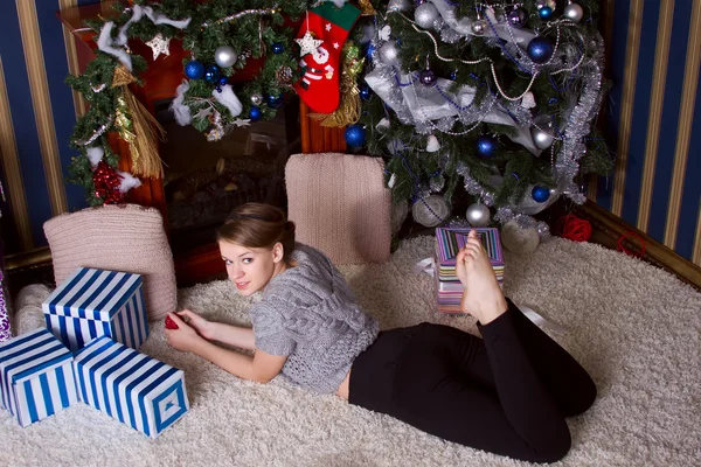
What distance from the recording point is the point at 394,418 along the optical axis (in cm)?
239

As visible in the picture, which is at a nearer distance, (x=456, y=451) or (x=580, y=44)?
(x=456, y=451)

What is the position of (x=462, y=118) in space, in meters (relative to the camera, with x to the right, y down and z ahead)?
(0.40, -0.42, 2.95)

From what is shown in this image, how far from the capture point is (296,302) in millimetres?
2254

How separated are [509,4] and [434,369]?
4.42 feet

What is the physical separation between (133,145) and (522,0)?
141cm

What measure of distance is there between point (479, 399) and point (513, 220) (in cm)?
129

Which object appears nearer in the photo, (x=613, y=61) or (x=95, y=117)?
(x=95, y=117)

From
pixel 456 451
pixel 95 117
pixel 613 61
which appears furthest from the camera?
pixel 613 61

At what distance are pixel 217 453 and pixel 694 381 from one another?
1473 mm

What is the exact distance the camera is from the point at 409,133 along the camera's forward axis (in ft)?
10.0

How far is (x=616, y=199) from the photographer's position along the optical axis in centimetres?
343

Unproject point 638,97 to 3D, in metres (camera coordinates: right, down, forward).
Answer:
(1.13, -0.53, 3.20)

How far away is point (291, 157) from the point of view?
318 cm

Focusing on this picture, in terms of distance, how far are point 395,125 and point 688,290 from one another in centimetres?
125

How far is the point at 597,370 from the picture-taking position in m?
2.59

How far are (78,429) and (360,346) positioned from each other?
0.86 m

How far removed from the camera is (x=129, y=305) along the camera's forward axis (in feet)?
8.82

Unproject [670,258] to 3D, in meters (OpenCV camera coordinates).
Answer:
(1.24, 0.10, 3.15)

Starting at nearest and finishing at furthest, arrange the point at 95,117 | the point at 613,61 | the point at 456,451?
the point at 456,451 < the point at 95,117 < the point at 613,61

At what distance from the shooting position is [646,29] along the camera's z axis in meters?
3.08

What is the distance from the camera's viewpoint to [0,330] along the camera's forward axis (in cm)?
272

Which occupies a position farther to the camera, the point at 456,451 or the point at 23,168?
the point at 23,168
